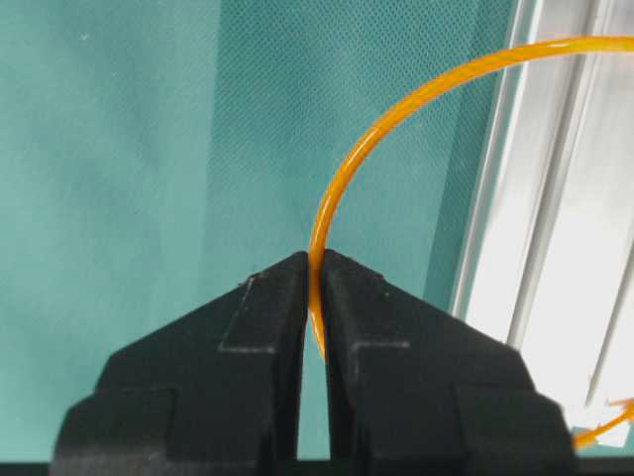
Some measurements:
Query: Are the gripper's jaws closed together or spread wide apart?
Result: The jaws are closed together, or very nearly so.
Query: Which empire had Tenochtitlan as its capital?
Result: The Aztec Empire
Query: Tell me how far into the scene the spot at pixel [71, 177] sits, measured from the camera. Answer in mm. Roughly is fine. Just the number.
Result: 243
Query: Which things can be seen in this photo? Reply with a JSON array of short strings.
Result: ["dark gripper jaws", "orange cable-like strand", "teal surface", "pale grooved strip"]
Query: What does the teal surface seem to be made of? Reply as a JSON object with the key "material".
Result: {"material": "woven fabric"}
